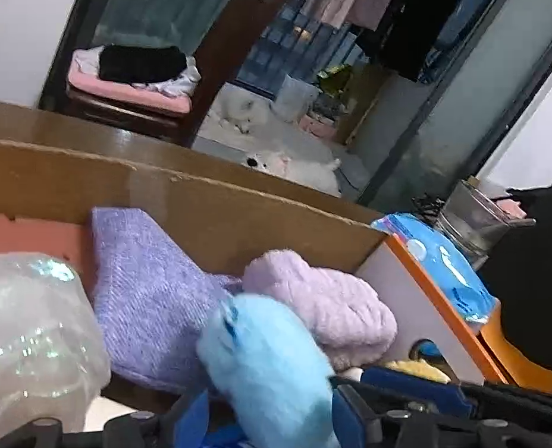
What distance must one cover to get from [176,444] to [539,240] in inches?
21.14

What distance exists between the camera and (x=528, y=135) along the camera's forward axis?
2.318 metres

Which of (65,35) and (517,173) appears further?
(517,173)

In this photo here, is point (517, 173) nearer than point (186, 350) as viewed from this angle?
No

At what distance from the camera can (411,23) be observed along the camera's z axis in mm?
2925

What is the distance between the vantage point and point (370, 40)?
10.087ft

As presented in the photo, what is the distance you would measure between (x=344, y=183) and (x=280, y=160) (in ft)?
2.444

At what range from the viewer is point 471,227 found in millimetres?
487

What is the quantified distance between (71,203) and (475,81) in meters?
2.403

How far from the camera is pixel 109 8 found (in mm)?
1510

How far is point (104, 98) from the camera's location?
48.55 inches

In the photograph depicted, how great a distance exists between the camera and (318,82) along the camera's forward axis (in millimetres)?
3637

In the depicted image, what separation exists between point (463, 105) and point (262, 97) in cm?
171.1

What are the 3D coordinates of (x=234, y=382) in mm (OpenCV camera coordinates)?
(-15, 57, 152)

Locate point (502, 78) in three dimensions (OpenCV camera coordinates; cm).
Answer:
(125.7, -86.1, 218.6)

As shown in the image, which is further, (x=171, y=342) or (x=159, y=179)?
(x=159, y=179)

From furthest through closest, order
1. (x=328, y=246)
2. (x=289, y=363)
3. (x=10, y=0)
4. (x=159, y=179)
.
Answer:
(x=10, y=0), (x=328, y=246), (x=159, y=179), (x=289, y=363)

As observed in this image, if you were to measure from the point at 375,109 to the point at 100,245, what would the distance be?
3448 millimetres

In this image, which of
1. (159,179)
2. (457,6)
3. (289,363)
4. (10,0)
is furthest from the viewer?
(457,6)

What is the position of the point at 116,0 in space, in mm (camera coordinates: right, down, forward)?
(-607, -892, 1500)

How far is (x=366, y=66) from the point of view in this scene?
3.473m

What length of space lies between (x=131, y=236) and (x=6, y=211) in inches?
2.58

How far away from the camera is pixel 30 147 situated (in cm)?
18.1
